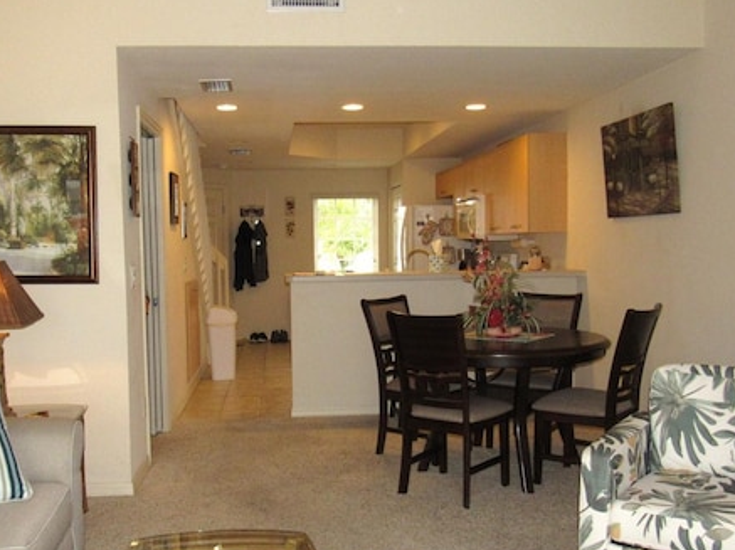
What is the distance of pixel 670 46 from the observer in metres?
3.87

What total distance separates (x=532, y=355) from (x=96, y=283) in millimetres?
2139

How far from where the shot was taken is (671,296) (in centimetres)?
423

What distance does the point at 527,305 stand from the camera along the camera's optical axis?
416cm

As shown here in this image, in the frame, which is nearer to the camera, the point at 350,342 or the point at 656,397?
the point at 656,397

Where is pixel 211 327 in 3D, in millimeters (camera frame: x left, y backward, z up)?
(1435, -6693, -478)

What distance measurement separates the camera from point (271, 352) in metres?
8.53

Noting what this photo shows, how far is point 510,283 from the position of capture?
13.3ft

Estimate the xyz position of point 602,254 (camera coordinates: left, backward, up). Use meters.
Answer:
(-1.57, -5.09, 0.13)

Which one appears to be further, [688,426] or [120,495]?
[120,495]

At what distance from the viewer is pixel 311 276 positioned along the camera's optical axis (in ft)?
17.3

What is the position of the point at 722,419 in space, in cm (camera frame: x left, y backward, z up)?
(-126, -270, -52)

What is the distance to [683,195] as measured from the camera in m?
4.09

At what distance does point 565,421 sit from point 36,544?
2514 mm

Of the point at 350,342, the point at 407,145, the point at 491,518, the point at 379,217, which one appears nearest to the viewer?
the point at 491,518

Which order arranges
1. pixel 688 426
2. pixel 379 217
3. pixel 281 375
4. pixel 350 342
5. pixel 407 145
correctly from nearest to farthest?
1. pixel 688 426
2. pixel 350 342
3. pixel 281 375
4. pixel 407 145
5. pixel 379 217

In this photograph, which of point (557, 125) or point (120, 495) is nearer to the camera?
point (120, 495)

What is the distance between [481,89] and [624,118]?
2.88ft

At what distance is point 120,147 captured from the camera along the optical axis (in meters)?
3.60

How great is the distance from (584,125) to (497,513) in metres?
2.99

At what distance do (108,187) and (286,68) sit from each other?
3.81 ft

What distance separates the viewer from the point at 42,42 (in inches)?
138

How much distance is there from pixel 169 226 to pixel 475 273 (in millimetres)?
2143
